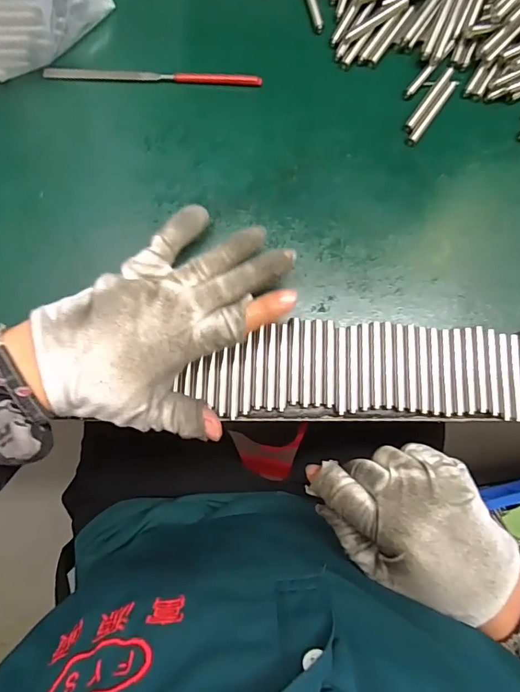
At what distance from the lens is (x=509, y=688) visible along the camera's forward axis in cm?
21.1

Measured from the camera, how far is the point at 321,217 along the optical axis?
0.314 m

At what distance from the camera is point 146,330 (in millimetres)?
243

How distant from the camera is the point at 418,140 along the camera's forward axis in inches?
12.69

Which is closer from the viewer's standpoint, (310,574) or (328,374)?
(310,574)

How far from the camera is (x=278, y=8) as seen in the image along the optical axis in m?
0.340

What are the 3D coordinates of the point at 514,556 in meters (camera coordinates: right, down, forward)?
(0.148, 0.123, 0.253)

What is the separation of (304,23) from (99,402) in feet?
1.059

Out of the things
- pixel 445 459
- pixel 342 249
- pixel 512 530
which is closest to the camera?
pixel 445 459

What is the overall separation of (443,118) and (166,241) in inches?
9.07

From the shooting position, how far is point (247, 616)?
0.684ft

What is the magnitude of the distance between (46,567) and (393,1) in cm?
60.0

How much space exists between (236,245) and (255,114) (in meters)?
0.121

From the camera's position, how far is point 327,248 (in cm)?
31.0

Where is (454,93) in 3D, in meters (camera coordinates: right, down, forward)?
(0.148, -0.193, 0.333)

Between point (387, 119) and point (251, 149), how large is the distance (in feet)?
0.347

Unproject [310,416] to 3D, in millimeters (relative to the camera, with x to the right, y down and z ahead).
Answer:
(33, 47, 290)

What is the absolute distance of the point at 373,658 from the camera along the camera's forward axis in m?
0.194

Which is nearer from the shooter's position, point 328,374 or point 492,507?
point 328,374

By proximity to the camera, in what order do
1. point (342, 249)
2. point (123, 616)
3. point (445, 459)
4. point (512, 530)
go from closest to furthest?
point (123, 616) < point (445, 459) < point (342, 249) < point (512, 530)

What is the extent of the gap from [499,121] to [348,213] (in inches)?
5.58

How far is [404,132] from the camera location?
12.81 inches

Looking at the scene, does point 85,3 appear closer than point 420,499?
No
